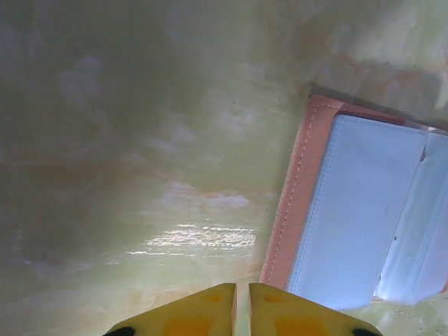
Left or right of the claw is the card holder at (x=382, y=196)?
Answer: right
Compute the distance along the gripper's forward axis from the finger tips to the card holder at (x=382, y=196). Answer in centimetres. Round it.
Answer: 5
